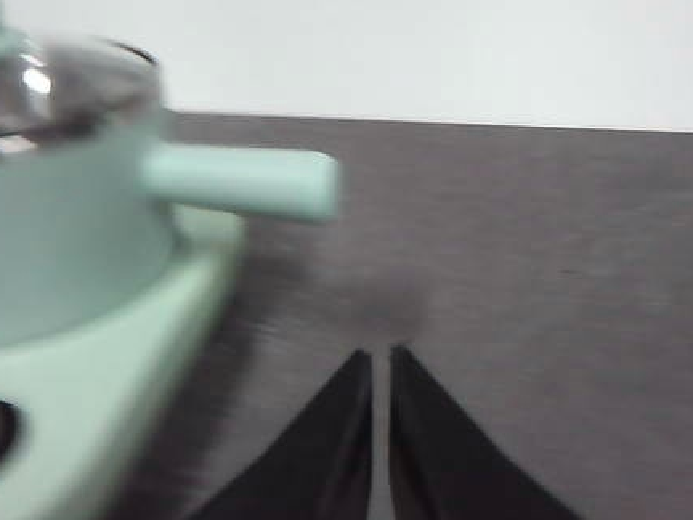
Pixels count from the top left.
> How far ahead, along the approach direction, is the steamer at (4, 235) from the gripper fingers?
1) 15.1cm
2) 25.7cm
1
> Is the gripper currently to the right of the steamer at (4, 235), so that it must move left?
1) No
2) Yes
2
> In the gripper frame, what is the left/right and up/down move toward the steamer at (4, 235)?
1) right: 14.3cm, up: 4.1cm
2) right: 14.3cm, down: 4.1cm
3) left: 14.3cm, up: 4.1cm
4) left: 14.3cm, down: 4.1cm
4
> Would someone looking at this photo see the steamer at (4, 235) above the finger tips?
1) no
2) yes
2
